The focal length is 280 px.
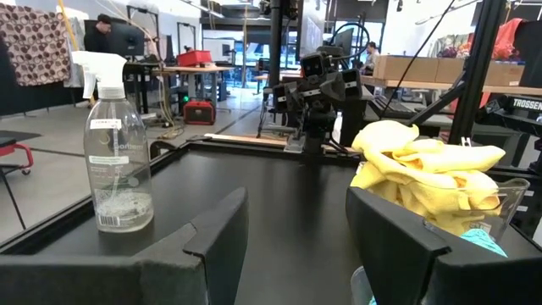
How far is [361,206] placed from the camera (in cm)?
9.1

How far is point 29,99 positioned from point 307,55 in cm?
526.1

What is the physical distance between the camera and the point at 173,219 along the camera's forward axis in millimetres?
450

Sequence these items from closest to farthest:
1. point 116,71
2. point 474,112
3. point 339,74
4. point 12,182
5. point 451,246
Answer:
1. point 451,246
2. point 116,71
3. point 339,74
4. point 474,112
5. point 12,182

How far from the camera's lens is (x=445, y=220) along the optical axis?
0.39 metres

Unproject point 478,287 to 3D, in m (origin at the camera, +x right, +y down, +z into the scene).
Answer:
(0.036, 0.023, 0.047)

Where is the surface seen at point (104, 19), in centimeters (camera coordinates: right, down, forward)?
(-230.2, -185.9, 370.3)

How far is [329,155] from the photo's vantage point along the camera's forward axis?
74.7 cm

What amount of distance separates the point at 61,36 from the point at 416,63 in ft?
17.64

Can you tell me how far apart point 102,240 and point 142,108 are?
448.2cm

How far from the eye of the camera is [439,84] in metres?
2.21

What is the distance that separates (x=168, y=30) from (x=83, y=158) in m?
3.10

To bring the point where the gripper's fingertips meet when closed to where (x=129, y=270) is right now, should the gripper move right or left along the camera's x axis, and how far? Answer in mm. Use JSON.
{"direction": "left", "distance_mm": 28}

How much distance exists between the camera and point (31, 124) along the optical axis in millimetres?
3848

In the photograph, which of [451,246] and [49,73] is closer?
[451,246]

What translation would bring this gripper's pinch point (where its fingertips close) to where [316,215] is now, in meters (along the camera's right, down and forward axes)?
(0.065, 0.087, 0.372)

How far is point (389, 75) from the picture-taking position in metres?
2.28

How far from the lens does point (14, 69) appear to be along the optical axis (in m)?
3.88

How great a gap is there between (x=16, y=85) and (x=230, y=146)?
489.0cm

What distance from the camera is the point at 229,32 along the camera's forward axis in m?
5.38

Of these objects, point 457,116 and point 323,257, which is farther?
point 457,116

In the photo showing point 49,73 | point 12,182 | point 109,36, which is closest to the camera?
point 12,182

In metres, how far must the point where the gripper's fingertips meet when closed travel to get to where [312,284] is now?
0.26

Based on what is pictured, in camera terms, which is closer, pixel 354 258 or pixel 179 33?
pixel 354 258

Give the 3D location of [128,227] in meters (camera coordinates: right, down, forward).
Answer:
(-0.213, 0.106, 0.400)

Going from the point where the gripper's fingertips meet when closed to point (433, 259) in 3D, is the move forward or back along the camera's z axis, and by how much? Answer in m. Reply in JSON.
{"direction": "back", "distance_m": 0.051}

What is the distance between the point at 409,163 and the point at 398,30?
17.066 ft
